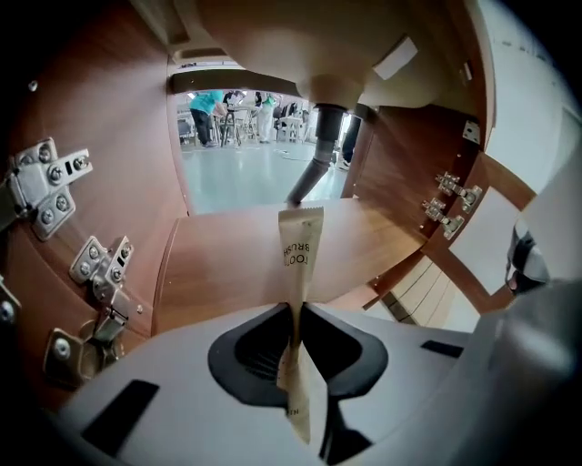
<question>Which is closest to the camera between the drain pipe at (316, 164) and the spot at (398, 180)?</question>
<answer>drain pipe at (316, 164)</answer>
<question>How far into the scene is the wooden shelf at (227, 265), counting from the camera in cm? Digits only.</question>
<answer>17.0</answer>
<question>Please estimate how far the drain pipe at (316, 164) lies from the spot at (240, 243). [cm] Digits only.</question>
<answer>18.1</answer>
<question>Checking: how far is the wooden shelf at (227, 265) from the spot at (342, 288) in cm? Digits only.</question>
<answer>15.5</answer>
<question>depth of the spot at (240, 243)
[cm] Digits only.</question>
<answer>20.2</answer>
